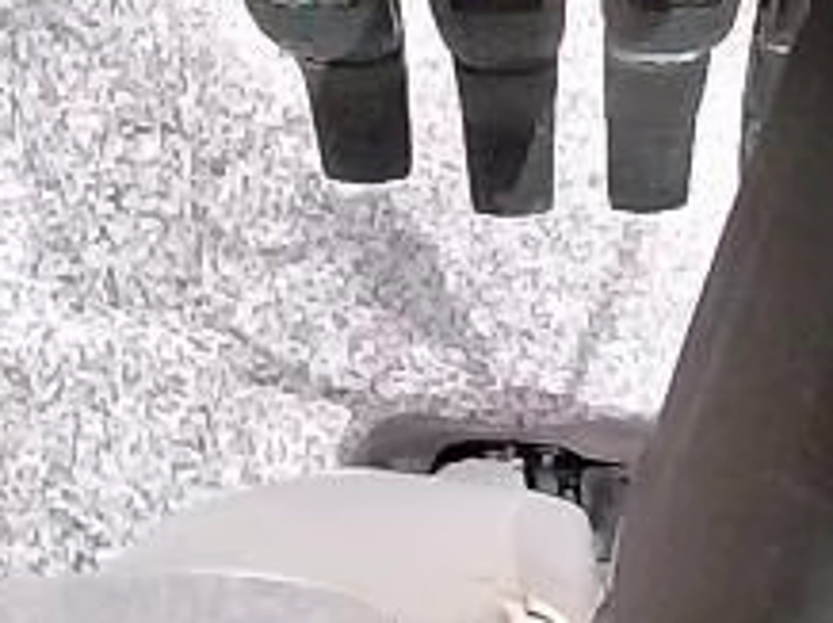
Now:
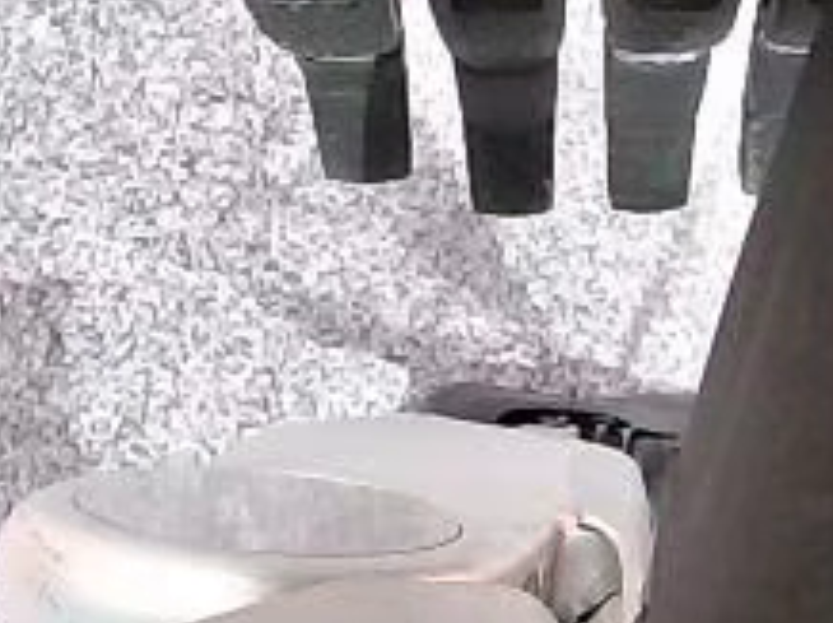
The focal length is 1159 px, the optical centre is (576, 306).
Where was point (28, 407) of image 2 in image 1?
out of view
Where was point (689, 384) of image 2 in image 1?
[642, 405]
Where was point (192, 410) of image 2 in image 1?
[124, 453]
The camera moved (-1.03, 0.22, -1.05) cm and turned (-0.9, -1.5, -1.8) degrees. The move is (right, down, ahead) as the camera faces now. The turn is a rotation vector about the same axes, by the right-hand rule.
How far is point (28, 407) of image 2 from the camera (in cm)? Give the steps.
Match in image 1: out of view, so can't triangulate
Depth by eye ≈ 46.8 cm
